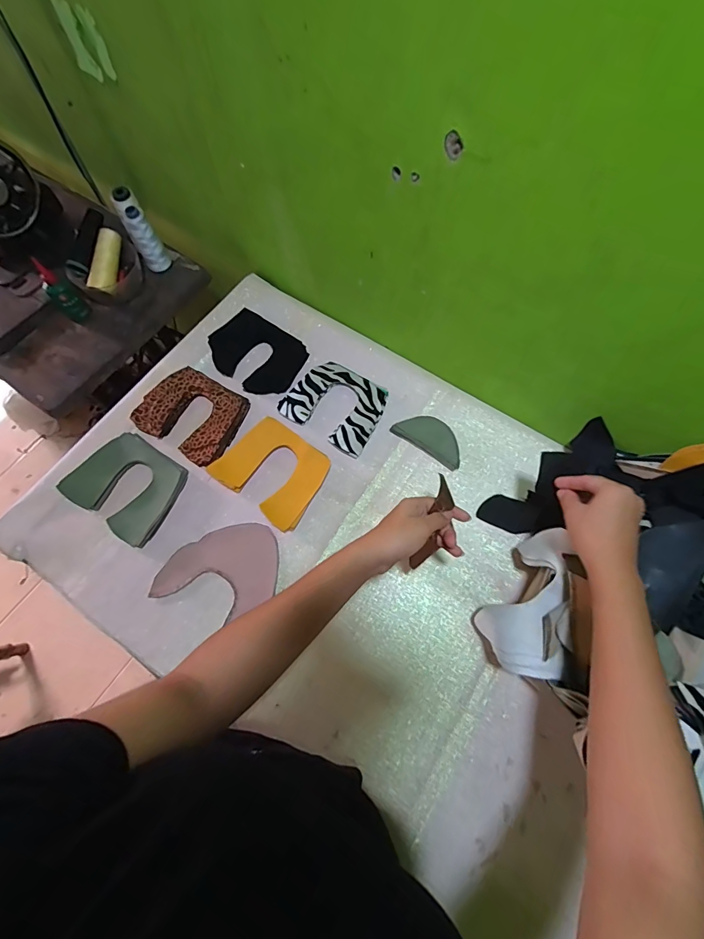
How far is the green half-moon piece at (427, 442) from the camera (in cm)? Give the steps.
Endpoints: (393, 424), (459, 466)
Real span: about 12.1 cm
Span in pixels = sqrt((459 - 393)^2 + (466 - 424)^2) = 78 px
Focal length: about 410 px
Distance = focal length * real span / span in pixels = 410 * 12.1 / 78 = 63.6 cm
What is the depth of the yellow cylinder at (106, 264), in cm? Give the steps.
Endpoints: (114, 230), (99, 290)
Real span: about 11.0 cm
Span in pixels = sqrt((114 - 99)^2 + (290 - 230)^2) = 62 px
Distance = focal length * real span / span in pixels = 410 * 11.0 / 62 = 72.7 cm
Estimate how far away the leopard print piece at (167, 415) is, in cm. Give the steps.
Endpoints: (148, 392), (230, 443)
Real span: about 15.5 cm
Span in pixels = sqrt((230 - 148)^2 + (443 - 392)^2) = 97 px
Distance = focal length * real span / span in pixels = 410 * 15.5 / 97 = 65.5 cm
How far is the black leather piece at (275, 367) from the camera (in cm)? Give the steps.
Endpoints: (210, 335), (291, 385)
Real span: about 16.3 cm
Span in pixels = sqrt((291 - 210)^2 + (385 - 335)^2) = 95 px
Distance = focal length * real span / span in pixels = 410 * 16.3 / 95 = 70.3 cm
